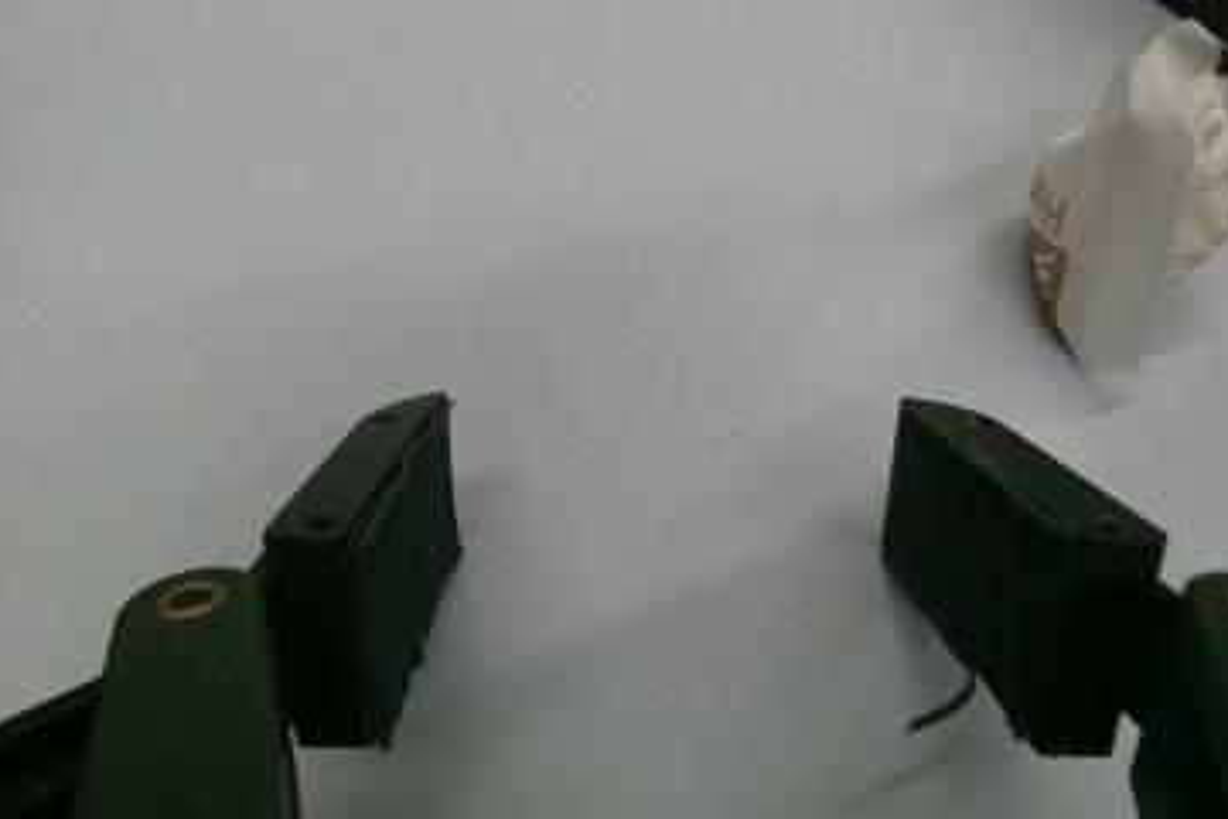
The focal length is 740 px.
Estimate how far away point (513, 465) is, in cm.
11.3
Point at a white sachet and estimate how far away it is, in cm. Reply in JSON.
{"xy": [1147, 179], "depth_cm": 10.2}
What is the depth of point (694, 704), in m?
0.10
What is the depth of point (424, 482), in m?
0.08
